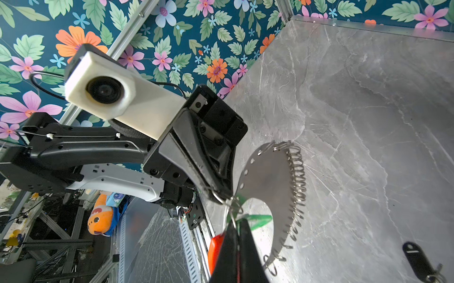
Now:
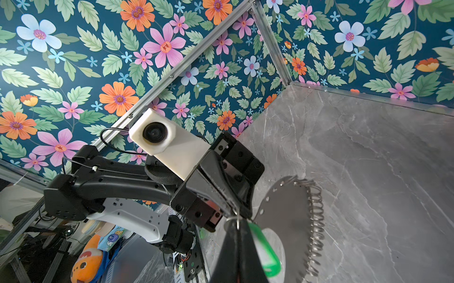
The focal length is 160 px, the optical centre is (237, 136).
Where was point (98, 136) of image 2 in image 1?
hidden
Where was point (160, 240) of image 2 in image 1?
[158, 197]
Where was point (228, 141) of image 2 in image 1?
[206, 97]
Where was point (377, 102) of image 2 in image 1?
[397, 35]
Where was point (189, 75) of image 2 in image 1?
[164, 13]
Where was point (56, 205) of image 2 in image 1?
[23, 180]
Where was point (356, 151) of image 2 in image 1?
[363, 98]
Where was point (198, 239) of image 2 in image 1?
[197, 194]
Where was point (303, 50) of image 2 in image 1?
out of view
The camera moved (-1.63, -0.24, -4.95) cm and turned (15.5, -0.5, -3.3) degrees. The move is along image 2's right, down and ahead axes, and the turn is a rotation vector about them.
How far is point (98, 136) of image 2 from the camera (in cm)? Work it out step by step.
Match in image 1: hidden, so can't triangulate
Depth by eye ≈ 60.8 cm
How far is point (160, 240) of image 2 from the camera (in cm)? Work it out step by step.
Match in image 1: (158, 197)
Lens distortion: small, but non-square pixels can throw off triangulation
Depth by eye ≈ 45.6 cm
